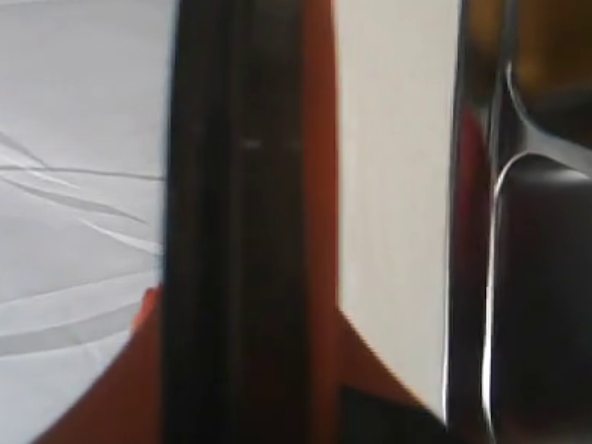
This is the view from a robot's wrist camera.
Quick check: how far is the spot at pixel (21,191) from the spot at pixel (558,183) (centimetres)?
about 51.1 cm
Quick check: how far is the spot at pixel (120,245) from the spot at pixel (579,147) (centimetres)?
about 53.6 cm
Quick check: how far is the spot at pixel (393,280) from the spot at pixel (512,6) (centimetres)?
about 24.5 cm
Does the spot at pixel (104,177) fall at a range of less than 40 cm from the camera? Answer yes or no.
no
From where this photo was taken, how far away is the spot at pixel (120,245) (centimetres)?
about 67.8 cm
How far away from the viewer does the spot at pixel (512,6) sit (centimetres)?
about 21.2 cm
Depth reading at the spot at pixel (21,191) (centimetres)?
about 63.5 cm
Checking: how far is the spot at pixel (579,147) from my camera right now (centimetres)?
about 19.8 cm
